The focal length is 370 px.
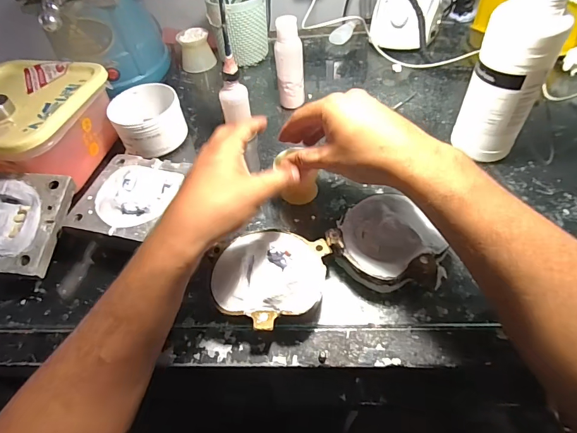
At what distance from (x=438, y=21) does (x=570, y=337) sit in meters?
0.584

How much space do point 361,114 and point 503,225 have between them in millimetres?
132

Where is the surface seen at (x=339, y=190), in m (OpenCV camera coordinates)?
(0.061, -0.032, 0.441)

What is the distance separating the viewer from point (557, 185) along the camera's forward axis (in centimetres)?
42.8

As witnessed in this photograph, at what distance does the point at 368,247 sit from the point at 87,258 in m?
0.329

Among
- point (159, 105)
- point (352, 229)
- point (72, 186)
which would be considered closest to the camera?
point (352, 229)

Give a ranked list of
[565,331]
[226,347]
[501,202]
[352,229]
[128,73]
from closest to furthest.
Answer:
1. [565,331]
2. [501,202]
3. [226,347]
4. [352,229]
5. [128,73]

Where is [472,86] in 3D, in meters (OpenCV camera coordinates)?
(0.207, -0.146, 0.413)

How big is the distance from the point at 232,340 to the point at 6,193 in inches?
11.58

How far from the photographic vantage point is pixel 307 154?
34.2cm

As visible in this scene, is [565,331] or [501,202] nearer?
[565,331]

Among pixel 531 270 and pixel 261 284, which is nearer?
pixel 531 270

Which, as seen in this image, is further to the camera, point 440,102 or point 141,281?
point 440,102

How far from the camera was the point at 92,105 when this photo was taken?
451 millimetres

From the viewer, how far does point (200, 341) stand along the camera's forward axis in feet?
1.119

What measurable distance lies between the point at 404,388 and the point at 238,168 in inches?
16.15

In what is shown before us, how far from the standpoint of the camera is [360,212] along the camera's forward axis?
385 millimetres

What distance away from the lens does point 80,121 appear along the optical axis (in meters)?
0.436

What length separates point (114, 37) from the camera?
516 mm

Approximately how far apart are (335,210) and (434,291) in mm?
133

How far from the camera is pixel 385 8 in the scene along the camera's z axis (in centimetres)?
60.6

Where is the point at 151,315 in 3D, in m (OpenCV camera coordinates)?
(-0.098, 0.070, 0.266)

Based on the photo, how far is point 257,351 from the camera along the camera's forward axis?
332mm
